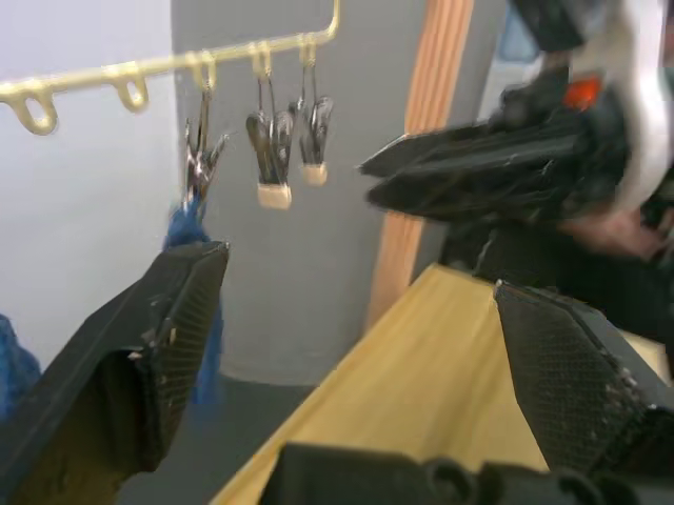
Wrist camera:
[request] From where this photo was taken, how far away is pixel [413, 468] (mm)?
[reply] 50 millimetres
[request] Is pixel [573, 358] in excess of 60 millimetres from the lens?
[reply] yep
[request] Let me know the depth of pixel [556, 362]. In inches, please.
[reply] 3.1 inches
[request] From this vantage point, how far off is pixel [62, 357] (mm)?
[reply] 60 millimetres
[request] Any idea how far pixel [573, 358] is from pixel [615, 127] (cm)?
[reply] 9.3 centimetres
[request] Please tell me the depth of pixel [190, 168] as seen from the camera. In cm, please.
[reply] 19.9 centimetres
